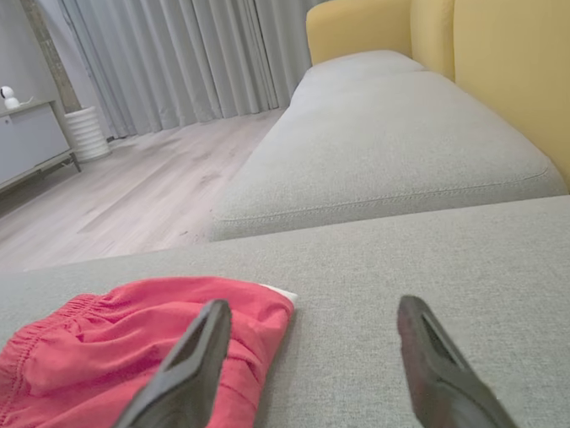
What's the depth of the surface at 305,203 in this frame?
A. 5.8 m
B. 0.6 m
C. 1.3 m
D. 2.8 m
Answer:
B.
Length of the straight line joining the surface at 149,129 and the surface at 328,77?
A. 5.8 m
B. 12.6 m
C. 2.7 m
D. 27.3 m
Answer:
C.
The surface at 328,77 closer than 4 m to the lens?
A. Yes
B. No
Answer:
A.
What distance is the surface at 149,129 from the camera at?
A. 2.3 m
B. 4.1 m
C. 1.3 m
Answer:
B.
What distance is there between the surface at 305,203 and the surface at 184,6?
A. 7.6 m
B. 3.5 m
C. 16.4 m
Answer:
B.
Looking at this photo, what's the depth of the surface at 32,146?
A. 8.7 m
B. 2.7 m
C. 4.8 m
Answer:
B.
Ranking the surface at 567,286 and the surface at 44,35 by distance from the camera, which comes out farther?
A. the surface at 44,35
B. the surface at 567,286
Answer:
A.
